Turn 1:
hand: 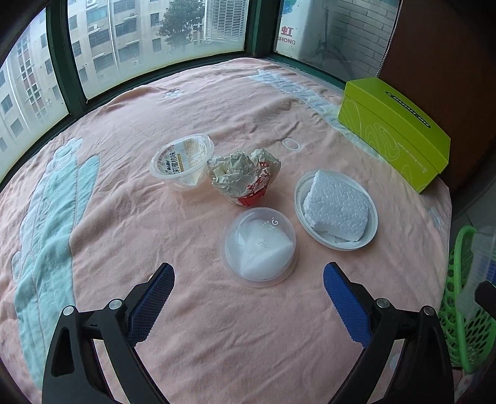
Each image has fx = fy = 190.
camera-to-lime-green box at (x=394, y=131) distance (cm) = 21
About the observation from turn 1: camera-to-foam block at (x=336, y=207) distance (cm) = 16
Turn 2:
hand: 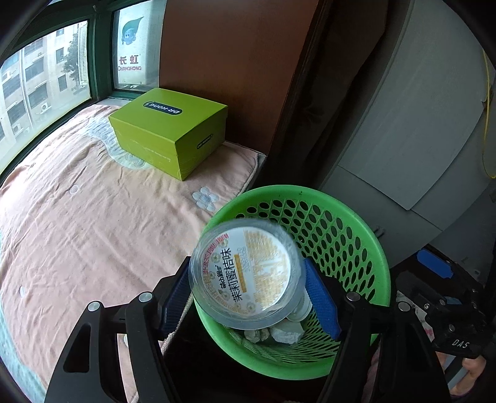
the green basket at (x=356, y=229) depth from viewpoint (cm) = 27
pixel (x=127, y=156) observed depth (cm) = 33
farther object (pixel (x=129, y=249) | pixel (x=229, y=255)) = pixel (x=129, y=249)
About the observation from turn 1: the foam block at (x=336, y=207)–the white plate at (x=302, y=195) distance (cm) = 4
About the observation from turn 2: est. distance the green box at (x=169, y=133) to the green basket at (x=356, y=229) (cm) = 33
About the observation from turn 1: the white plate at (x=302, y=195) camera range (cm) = 18
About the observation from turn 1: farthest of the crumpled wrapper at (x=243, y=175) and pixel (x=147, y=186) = pixel (x=147, y=186)
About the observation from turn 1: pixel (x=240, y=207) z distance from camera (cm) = 19
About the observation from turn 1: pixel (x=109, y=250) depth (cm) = 15
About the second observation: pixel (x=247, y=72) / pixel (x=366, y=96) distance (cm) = 38
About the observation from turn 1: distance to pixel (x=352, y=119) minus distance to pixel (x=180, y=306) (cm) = 14
